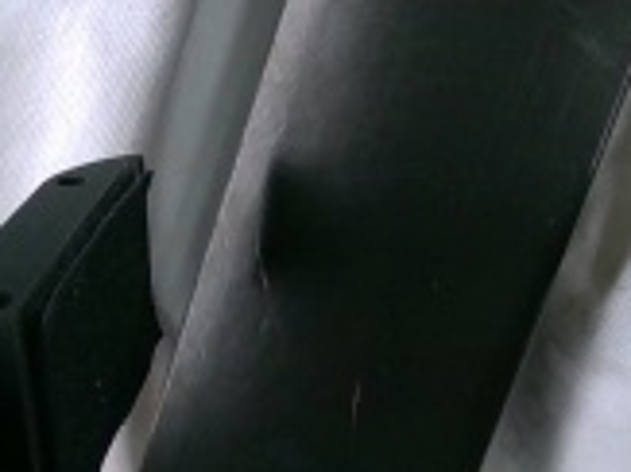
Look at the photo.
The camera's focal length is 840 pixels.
**Question:** Let me check the distance from the black box at pixel (439, 176) to pixel (505, 121).
**Answer:** 11 millimetres

**Question:** How far back from the black box at pixel (439, 176) is pixel (172, 152) along the optical axis?
**Answer:** 62 millimetres

**Question:** Report the depth value at pixel (257, 299).
**Answer:** 123 millimetres

**Question:** So how far away from us is pixel (60, 361) in this picture?
**Answer:** 78 millimetres

**Question:** What's the z-distance of pixel (505, 121) from the camera?
**Answer:** 112 millimetres

